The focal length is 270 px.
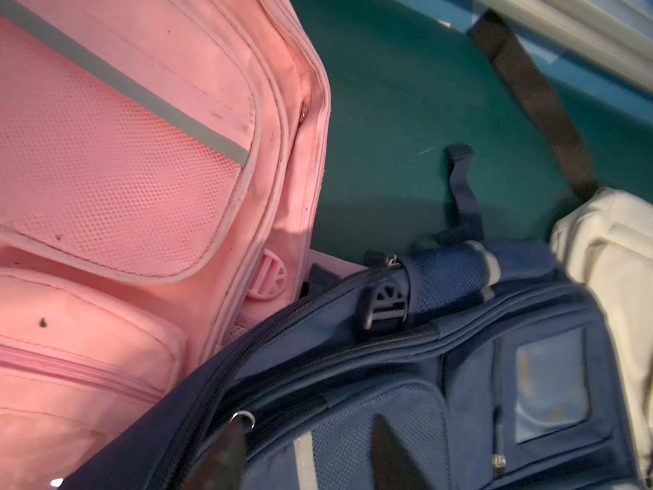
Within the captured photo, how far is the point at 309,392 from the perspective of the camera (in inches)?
6.11

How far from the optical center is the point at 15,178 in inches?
4.79

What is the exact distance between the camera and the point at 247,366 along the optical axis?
14.4 cm

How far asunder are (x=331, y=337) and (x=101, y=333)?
0.420ft

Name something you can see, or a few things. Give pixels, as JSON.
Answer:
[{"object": "navy mesh pocket", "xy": [416, 418]}, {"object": "metal zip ring", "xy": [243, 418]}]

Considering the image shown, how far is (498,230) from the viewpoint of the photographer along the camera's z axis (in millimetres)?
300

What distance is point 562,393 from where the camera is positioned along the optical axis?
235mm

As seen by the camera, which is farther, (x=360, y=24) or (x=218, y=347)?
(x=360, y=24)

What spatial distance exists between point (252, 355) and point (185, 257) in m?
0.067

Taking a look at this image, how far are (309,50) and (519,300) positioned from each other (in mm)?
224

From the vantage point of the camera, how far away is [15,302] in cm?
12.1

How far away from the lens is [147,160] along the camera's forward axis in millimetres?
147

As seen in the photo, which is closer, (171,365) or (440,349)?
(171,365)

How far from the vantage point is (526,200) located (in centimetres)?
31.6

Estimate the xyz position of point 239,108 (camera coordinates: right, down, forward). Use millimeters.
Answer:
(-55, -79, 168)

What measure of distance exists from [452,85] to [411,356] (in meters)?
0.254

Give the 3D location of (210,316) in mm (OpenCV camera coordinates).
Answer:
(-77, 44, 173)
